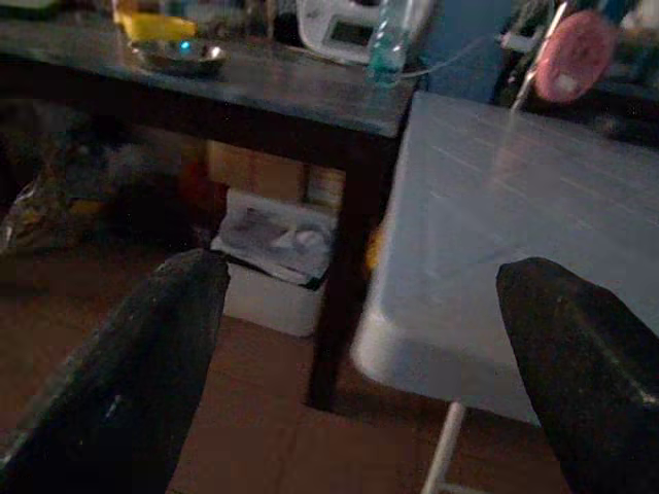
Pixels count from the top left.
please estimate depth for the spot at pixel 327,308
Report lengths in meters. Roughly is fine.

0.83

How far into the scene is the spot at pixel 630,262, counting from the camera, in meters? Roughly is fine.

0.33

closer to camera: the spot at pixel 66,197 or the spot at pixel 247,35?

spot at pixel 247,35

Has the spot at pixel 205,274 got more than 0.2m of space between it and the camera? Answer yes or no.

No.

Range to the spot at pixel 407,365, in meters? Roughly is fine.

0.23

